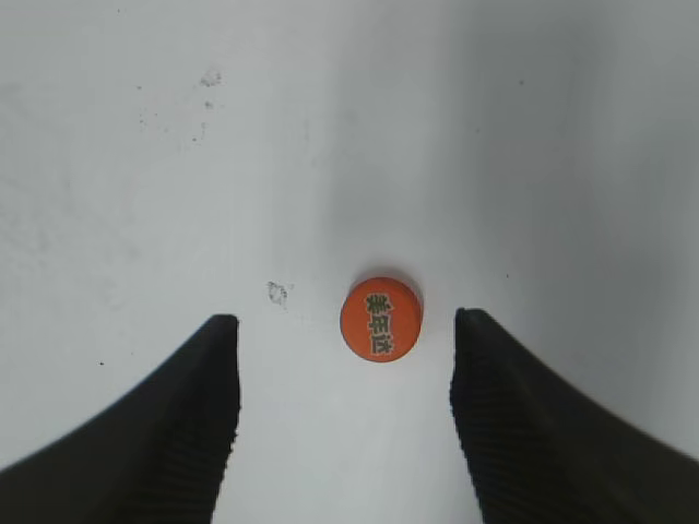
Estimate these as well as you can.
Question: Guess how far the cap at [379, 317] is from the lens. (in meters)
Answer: The camera is 0.183 meters from the cap at [379, 317].

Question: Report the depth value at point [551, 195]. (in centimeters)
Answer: Looks like 18.2 centimeters.

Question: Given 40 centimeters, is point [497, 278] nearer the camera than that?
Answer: yes

